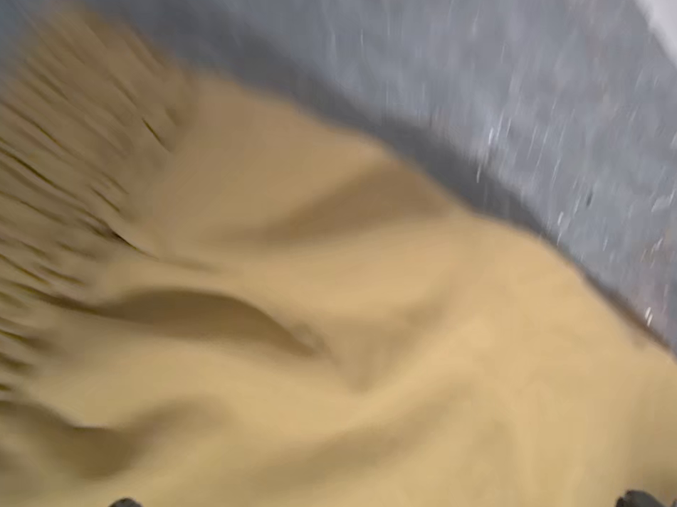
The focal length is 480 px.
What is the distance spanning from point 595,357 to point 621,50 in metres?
0.231

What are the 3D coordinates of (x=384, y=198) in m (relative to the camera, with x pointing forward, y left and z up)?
(0.223, -0.022, 0.024)

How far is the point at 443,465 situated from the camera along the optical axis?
0.253 meters

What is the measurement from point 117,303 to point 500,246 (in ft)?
0.603

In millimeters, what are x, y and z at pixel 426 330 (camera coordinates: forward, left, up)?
(236, -45, -36)

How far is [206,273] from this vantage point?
196mm

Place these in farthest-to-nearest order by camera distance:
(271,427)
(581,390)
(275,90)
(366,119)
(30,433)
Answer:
(581,390) > (366,119) > (275,90) > (271,427) > (30,433)

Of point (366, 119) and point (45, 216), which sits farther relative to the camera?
point (366, 119)

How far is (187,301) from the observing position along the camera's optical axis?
19.4cm

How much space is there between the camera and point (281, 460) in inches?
8.13

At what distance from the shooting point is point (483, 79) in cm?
29.1

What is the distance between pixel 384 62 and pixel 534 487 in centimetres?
26.2

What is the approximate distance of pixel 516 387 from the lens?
0.279 metres

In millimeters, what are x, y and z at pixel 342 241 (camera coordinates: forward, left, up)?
(211, -3, 5)

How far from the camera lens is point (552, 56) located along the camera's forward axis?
12.72 inches

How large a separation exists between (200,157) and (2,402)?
4.18 inches

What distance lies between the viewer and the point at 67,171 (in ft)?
0.605

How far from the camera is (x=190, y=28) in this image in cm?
20.7

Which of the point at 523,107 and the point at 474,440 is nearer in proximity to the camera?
the point at 474,440

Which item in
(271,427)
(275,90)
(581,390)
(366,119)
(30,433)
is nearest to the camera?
(30,433)

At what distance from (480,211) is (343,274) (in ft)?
0.402

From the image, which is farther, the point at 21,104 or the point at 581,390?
the point at 581,390

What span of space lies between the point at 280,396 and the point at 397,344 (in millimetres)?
60
